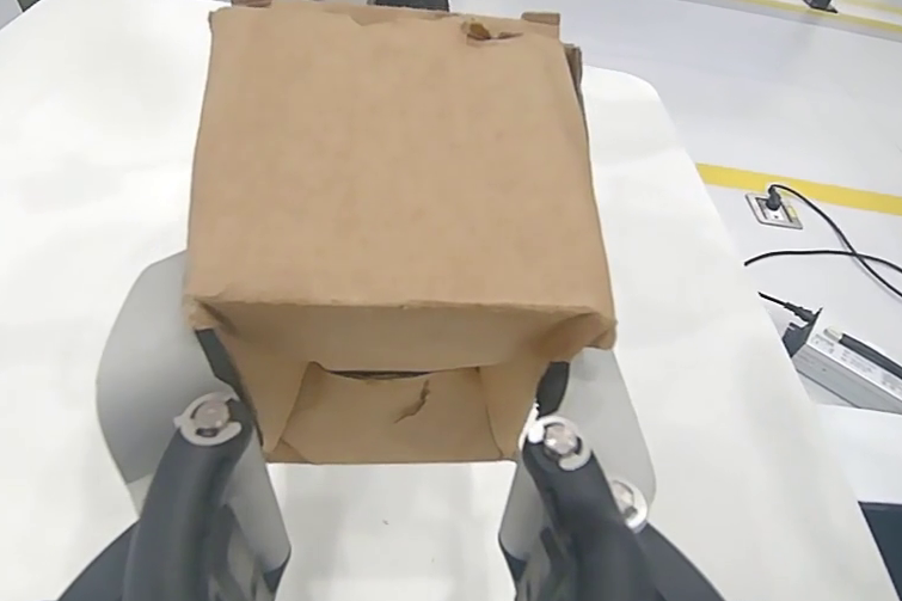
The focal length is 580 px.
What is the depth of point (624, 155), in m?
0.463
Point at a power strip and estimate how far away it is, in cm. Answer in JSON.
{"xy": [854, 370], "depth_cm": 103.9}
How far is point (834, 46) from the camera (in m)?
2.368
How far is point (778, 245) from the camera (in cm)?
144.7
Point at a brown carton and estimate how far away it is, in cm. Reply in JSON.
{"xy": [398, 256], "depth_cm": 9.4}
